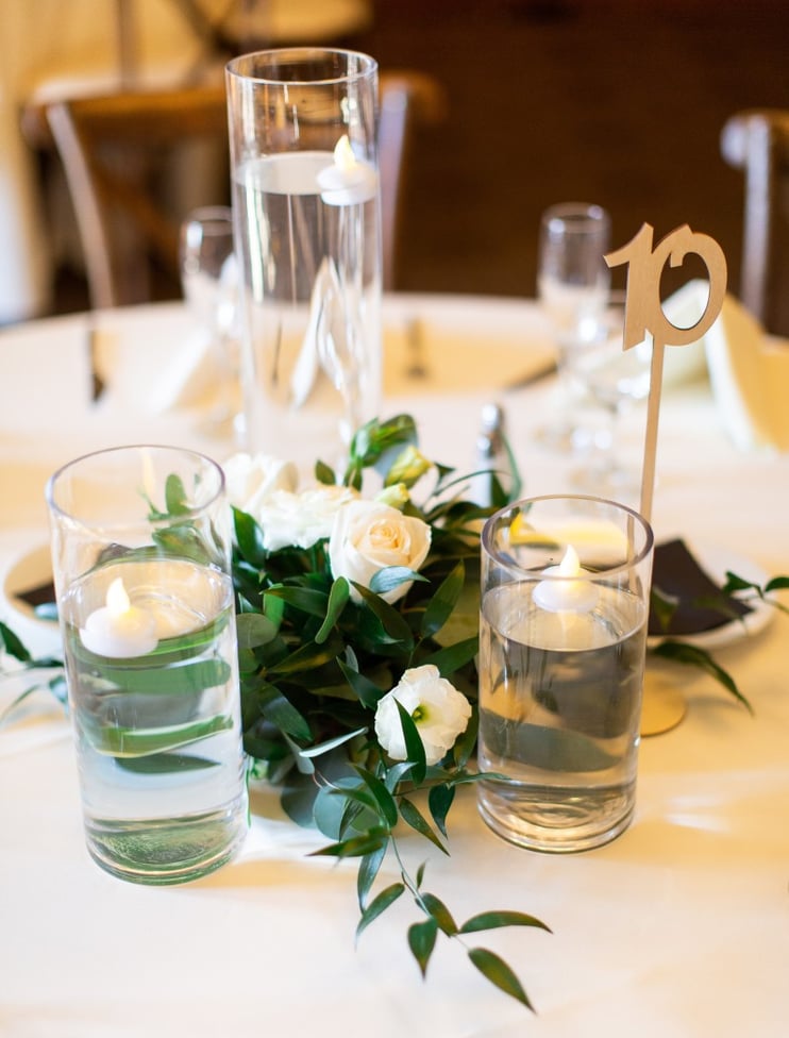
Query: What's the distance from my viewpoint to the white plate near (718, 574) (meters)? Answer in JSON.
Result: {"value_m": 1.42}
Query: which one closer to camera, the floating led tea light candle near (119, 626) or the dark napkin near (688, 591)? Answer in JSON.
Result: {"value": "floating led tea light candle"}
Query: As seen in the photo, which lies farther from the camera: the wine glass near (571, 300) or the tall cylindrical glass vase near (152, 659)? Answer in JSON.
Result: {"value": "wine glass"}
Query: The wooden stake for table number near (660, 334) is how far from the camera (meters)? Answer in JSON.
Result: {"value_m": 1.18}
Query: Let me know the depth of the spot at (508, 886). Measure in meters. Answer in JSON.
Result: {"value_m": 1.15}
Query: Estimate the camera's range to the spot at (153, 552). Measure in meters. Answer in JSON.
Result: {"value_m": 1.11}
